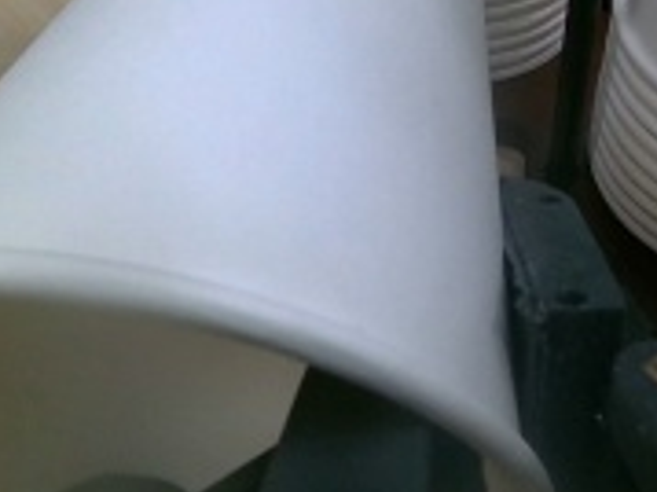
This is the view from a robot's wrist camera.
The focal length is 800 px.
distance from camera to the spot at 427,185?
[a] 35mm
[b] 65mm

[b] 65mm

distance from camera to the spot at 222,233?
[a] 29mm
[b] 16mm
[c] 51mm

[c] 51mm

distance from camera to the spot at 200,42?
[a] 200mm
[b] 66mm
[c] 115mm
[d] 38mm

[b] 66mm

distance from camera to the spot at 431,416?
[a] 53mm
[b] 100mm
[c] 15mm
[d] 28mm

[a] 53mm

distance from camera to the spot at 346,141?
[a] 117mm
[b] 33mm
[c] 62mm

[c] 62mm

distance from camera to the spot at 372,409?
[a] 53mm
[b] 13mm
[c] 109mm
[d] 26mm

[a] 53mm

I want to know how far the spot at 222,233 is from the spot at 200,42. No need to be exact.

22mm

